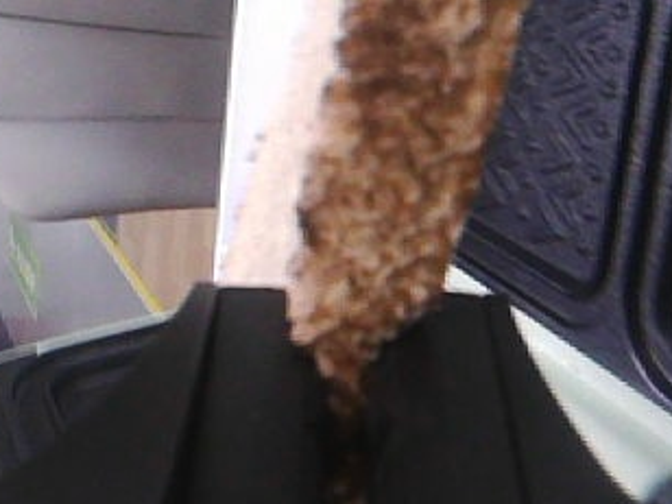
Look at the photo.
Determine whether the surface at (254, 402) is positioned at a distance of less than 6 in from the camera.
yes
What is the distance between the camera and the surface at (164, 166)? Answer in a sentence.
The range from the camera to the surface at (164, 166) is 58.3 in.
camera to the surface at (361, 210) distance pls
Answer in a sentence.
From where the picture was taken, the surface at (361, 210) is about 4.0 in away.
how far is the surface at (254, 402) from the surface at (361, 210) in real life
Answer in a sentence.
Going straight from the surface at (361, 210) to the surface at (254, 402) covers 0.8 in.
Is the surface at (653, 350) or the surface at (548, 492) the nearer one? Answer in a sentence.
Comparing the surface at (653, 350) and the surface at (548, 492), the smaller distance from the camera belongs to the surface at (548, 492).
